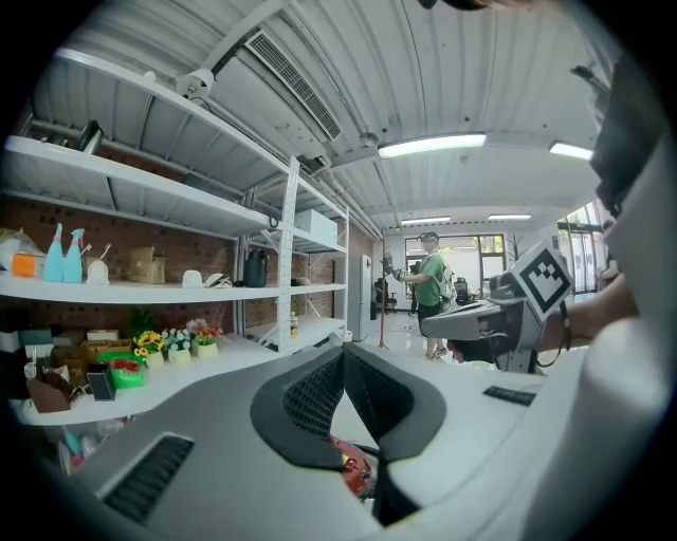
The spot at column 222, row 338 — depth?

1.03 metres

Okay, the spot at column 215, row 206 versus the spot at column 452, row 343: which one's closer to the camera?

the spot at column 452, row 343

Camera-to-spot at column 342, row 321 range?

1.81 metres

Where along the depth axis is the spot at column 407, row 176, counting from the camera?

2.51 metres

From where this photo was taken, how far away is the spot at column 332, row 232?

1.68 metres

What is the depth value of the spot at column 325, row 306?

2.73 metres

